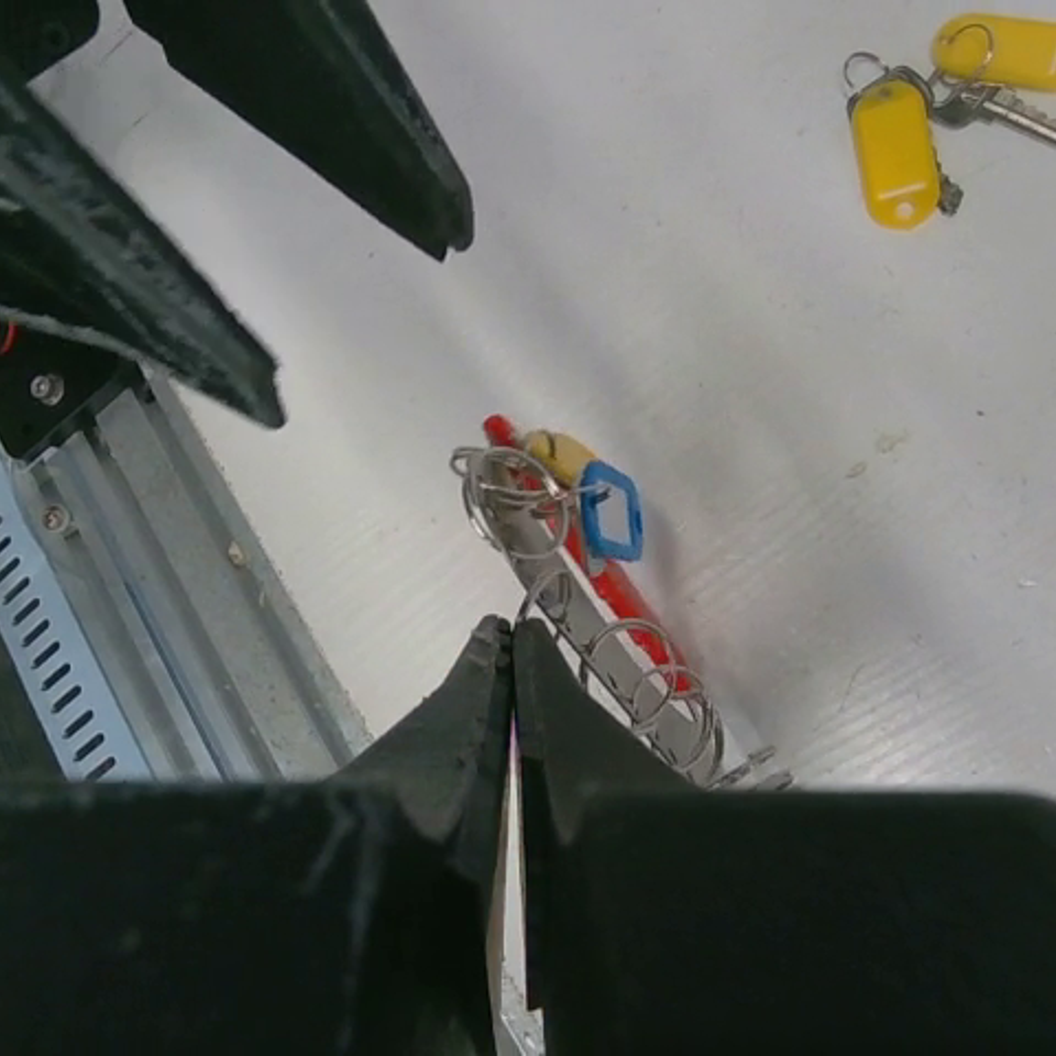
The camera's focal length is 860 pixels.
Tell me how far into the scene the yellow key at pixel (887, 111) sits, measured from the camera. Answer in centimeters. About 27.5 cm from the camera.
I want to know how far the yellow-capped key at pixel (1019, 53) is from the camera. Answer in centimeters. Roughly 26.7 cm from the viewpoint.
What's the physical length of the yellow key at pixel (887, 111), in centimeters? close to 5.1 cm
